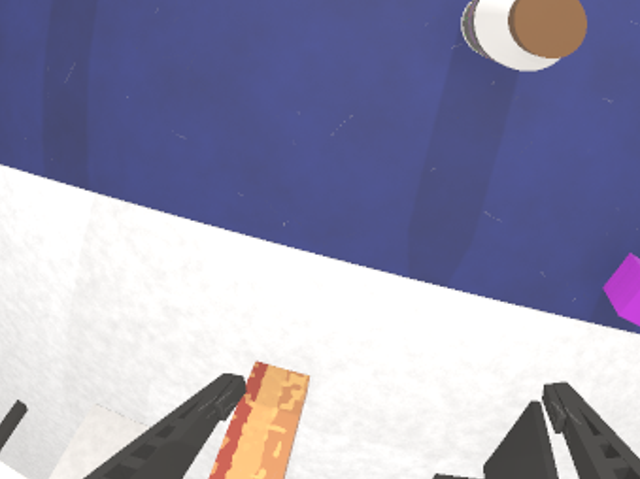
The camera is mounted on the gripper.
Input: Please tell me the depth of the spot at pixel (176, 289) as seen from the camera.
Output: 149.3 centimeters
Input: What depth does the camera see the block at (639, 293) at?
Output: 27.2 centimeters
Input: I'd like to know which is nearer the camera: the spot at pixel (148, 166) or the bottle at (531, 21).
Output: The bottle at (531, 21)
